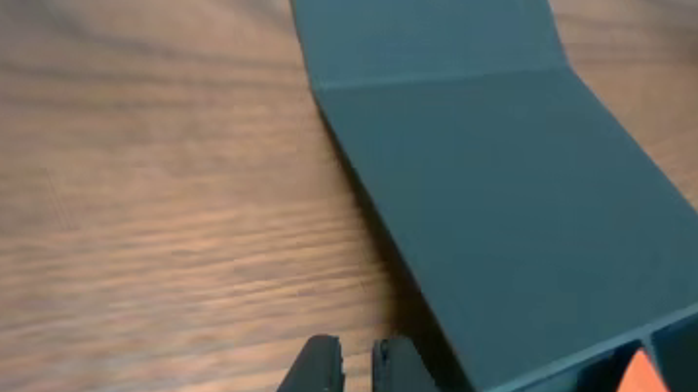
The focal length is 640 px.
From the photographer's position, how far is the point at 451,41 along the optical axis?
0.401m

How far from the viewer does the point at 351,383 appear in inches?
12.85

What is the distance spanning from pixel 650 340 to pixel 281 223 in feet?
0.812

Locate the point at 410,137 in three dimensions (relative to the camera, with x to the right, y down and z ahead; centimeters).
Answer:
(3.4, -3.3, 35.0)

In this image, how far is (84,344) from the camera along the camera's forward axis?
0.278 m

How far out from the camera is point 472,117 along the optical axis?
1.229ft

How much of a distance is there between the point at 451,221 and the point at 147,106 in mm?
160

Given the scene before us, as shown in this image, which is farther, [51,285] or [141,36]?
[141,36]

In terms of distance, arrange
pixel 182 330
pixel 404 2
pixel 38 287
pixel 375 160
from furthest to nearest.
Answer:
pixel 404 2 > pixel 375 160 > pixel 182 330 > pixel 38 287

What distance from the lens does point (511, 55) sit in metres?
0.421

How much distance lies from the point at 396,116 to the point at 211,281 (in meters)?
0.137

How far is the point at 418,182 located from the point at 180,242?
12.2 cm

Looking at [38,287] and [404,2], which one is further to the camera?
[404,2]

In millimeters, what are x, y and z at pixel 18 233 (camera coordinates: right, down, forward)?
(-142, 15, 275)

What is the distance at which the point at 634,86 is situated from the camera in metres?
0.470

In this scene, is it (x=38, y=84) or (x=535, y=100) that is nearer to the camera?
(x=38, y=84)

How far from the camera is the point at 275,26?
1.145 feet

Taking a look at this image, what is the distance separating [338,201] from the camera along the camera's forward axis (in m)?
0.343

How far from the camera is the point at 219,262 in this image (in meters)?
0.310

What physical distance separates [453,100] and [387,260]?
107 millimetres

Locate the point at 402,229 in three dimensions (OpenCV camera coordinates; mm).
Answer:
(26, 15, 307)

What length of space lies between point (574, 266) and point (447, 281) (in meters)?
0.072

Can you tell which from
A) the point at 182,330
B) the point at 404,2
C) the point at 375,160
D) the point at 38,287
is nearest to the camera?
the point at 38,287
